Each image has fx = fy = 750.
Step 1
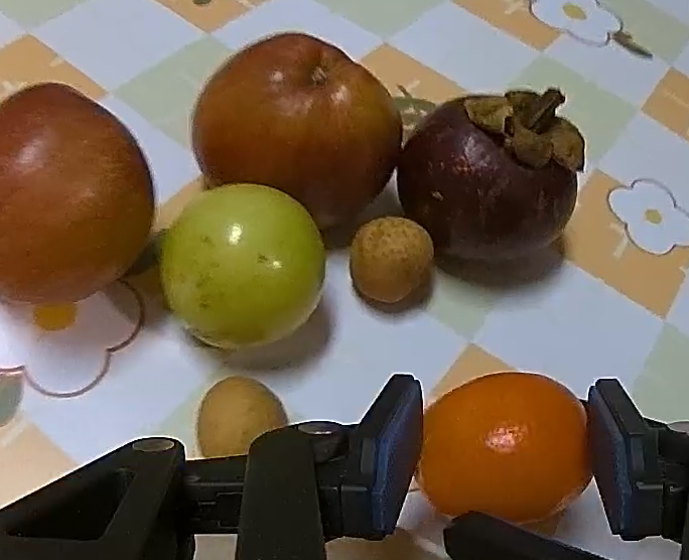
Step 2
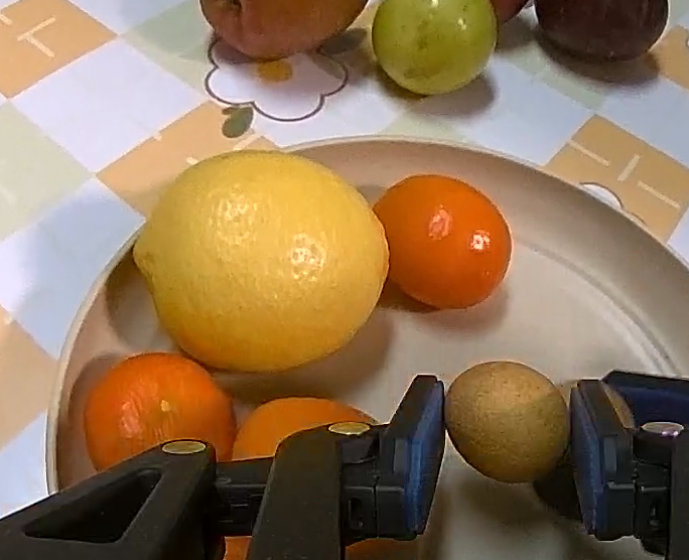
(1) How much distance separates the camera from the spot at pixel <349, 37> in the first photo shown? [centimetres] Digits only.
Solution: 31.6
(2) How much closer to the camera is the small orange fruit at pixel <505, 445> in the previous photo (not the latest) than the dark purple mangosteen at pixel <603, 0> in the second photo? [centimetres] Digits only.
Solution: 13.1
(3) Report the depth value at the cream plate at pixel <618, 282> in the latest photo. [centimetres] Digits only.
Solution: 22.0
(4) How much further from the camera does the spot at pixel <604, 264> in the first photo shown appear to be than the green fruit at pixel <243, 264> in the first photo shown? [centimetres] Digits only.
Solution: 7.2
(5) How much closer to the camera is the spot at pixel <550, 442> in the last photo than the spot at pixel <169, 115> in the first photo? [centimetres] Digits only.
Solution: 13.8
